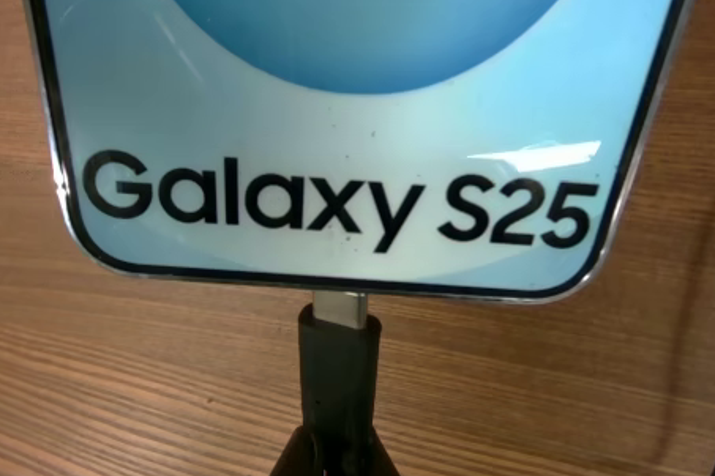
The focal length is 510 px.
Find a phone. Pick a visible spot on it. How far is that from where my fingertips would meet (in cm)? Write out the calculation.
Where the fingertips would meet: pixel (334, 449), depth ≈ 9.5 cm
Phone: pixel (366, 136), depth ≈ 5.7 cm
Forward = object depth - fingertip depth = 5.7 - 9.5 = -3.8 cm
Right of the fingertips ≈ 0.4 cm
Down from the fingertips ≈ -4.9 cm
Straight-line distance = sqrt(forward^2 + right^2 + down^2) = sqrt((-3.8)^2 + 0.4^2 + (-4.9)^2) = 6.2 cm
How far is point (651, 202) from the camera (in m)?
0.25
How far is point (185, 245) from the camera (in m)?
0.06
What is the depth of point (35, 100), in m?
0.36
